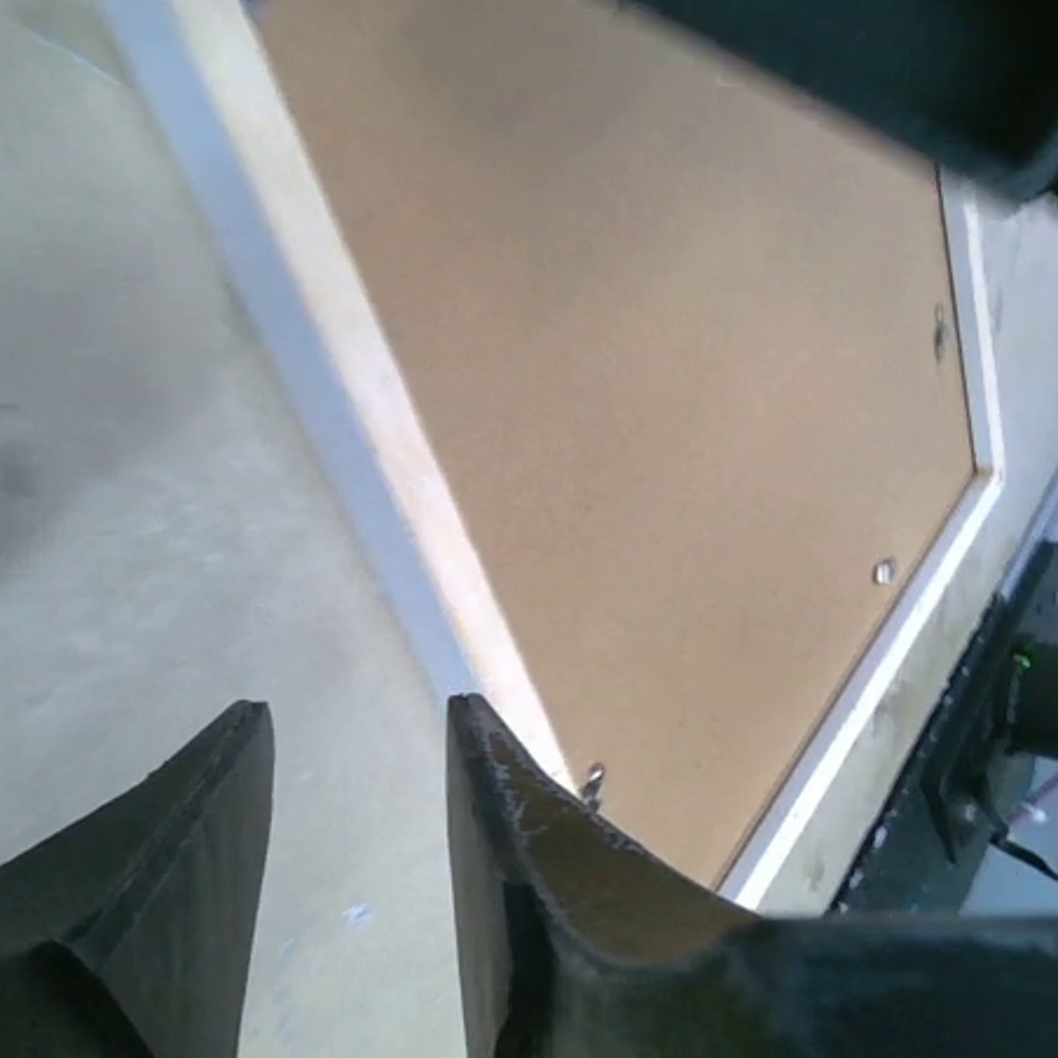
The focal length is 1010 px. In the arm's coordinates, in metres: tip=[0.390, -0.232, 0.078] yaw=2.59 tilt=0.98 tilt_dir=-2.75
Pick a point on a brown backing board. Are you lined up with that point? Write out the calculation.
Brown backing board: pixel (649, 244)
Spot straight below the gripper: (142, 646)
Offset right in the image ~ 0.151 m
Offset up in the image ~ 0.099 m
Image right, in the arm's axes = (cos(yaw), sin(yaw)) = (cos(2.59), sin(2.59)) = (-0.852, 0.524)
Image up, in the arm's axes = (-sin(yaw), cos(yaw)) = (-0.524, -0.852)
Move = offset right * image right + offset up * image up = 0.151 * (-0.852, 0.524) + 0.099 * (-0.524, -0.852) = (-0.181, -0.005) m
Goal = tip + move = (0.390, -0.232) + (-0.181, -0.005) = (0.209, -0.237) m
Distance to move = sqrt((-0.181)**2 + (-0.005)**2) = 0.181 m
Lined up (within 0.02 m)? 0.181 >= 0.02, so no
